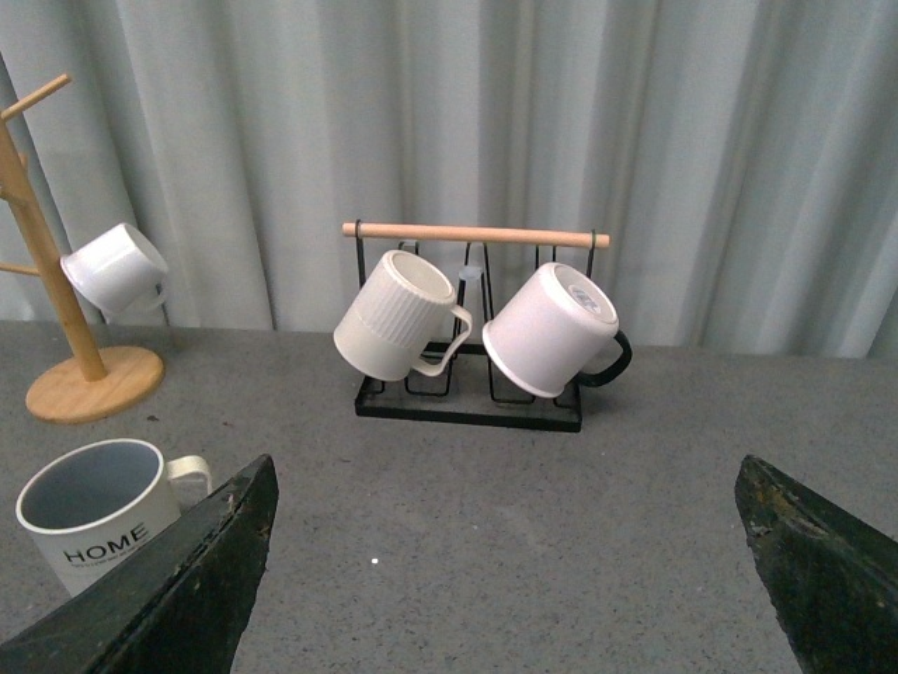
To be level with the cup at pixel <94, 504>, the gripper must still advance 20 centimetres.
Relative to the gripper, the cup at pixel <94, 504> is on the left.
